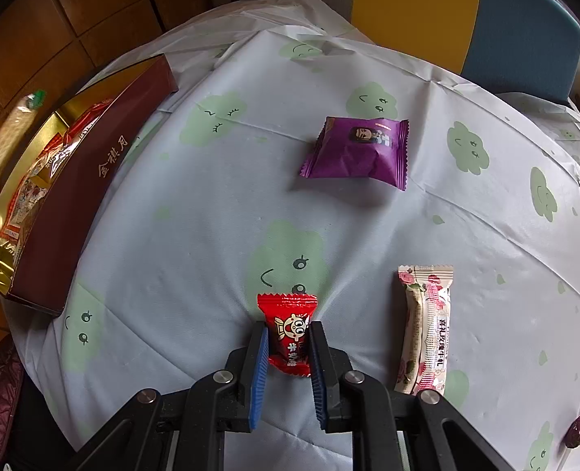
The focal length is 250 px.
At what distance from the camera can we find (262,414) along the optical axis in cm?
9.9

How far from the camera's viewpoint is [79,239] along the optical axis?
5.81 inches

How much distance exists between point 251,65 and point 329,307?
0.799ft

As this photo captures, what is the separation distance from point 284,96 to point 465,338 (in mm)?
228

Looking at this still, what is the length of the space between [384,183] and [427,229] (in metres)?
0.040

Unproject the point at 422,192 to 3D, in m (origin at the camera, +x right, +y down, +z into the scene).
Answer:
(0.088, -0.030, 0.150)

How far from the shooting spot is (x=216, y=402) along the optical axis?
0.060m

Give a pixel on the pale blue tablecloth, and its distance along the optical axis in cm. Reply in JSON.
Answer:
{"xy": [211, 221], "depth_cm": 14.9}

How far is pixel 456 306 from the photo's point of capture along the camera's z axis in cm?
11.7

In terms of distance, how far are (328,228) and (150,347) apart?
0.405 ft

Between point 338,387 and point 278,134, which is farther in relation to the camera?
point 278,134

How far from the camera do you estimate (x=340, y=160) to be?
0.144 metres

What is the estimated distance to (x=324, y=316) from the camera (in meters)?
0.121

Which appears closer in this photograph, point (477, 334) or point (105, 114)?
point (477, 334)

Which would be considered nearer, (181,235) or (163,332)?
(163,332)

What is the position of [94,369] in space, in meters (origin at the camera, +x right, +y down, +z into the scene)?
(-0.129, 0.083, 0.110)

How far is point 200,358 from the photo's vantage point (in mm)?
114

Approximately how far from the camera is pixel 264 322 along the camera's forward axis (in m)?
0.113
